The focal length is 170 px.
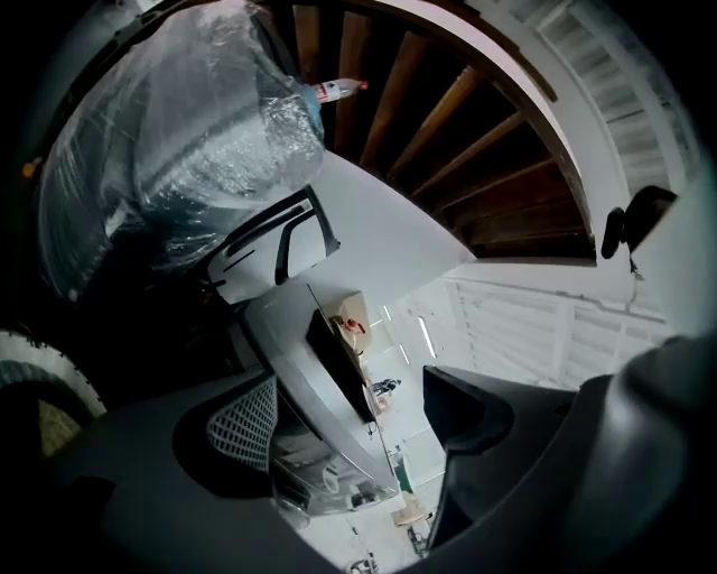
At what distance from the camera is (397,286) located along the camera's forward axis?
161.0cm

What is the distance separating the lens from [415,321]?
149.05 inches

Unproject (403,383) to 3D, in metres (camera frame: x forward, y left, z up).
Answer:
(5.005, -1.579, -3.345)

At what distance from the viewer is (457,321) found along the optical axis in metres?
2.367

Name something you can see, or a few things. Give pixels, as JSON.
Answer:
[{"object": "machine", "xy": [319, 376]}]

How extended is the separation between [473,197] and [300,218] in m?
1.282

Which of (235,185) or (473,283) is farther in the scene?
(473,283)

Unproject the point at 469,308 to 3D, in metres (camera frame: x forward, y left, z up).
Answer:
(2.162, -1.644, -0.373)

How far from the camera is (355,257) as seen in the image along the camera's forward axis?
149.7 centimetres

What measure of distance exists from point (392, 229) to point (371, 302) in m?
0.711

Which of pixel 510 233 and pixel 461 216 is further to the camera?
pixel 461 216

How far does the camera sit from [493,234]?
3.966ft

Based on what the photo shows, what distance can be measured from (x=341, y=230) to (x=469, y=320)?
7.440 feet

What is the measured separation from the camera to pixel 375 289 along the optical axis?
158.5 cm

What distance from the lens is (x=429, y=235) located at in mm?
1541

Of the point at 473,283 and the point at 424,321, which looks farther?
the point at 424,321

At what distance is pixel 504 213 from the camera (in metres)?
0.909

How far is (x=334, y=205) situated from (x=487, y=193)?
1.224 metres
